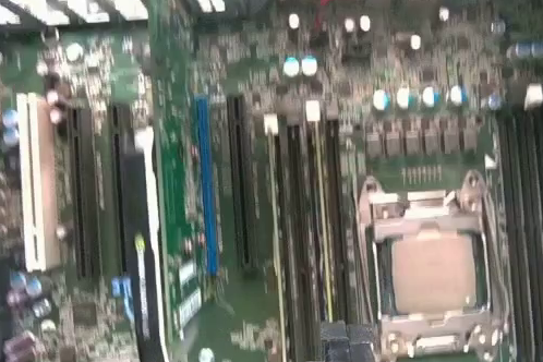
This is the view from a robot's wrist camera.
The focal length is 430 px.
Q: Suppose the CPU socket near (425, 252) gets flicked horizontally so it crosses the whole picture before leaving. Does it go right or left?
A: left
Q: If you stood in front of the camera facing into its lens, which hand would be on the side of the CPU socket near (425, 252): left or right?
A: left
